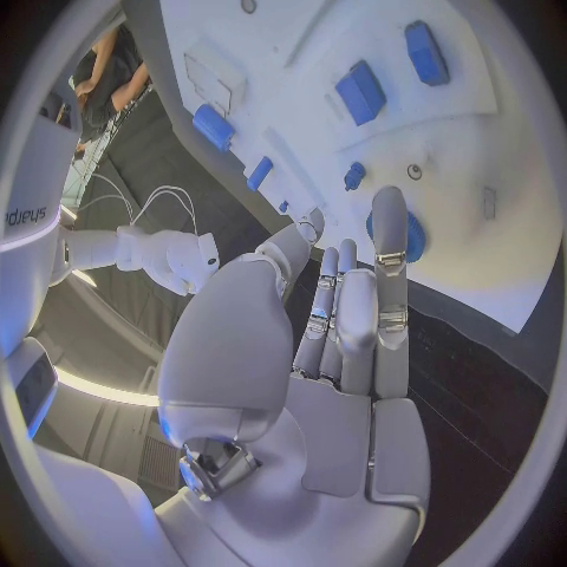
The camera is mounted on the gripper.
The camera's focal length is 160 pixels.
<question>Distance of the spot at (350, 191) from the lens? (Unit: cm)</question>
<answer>roughly 14.5 cm</answer>
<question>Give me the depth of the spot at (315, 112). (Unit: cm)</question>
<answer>roughly 9.6 cm</answer>
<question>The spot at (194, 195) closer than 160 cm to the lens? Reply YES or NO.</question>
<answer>YES</answer>
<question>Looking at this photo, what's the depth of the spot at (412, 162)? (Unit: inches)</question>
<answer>roughly 2.9 in</answer>
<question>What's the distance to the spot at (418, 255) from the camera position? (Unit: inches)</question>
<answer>roughly 4.3 in</answer>
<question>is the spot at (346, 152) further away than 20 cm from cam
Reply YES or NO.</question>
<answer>NO</answer>
